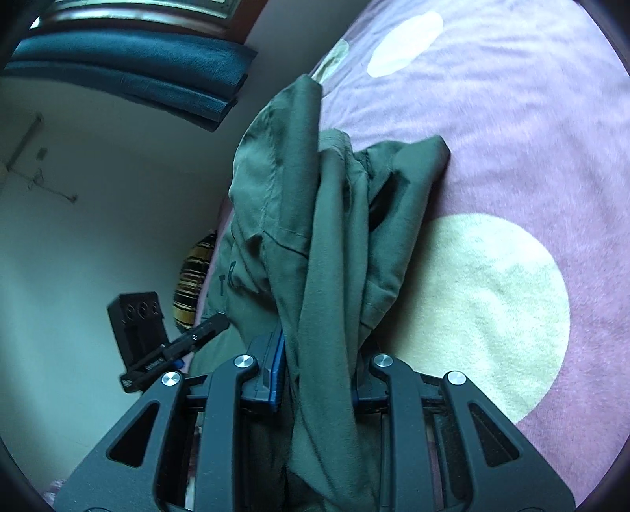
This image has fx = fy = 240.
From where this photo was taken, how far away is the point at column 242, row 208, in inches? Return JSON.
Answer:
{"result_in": 5.0}
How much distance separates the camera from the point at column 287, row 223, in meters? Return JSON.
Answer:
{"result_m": 0.104}
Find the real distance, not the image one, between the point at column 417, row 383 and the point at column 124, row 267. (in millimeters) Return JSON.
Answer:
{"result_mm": 1343}
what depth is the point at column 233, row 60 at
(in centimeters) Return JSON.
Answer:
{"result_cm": 49.4}
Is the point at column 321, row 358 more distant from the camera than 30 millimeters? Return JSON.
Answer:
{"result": true}
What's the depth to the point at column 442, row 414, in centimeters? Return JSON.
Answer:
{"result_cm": 6.0}
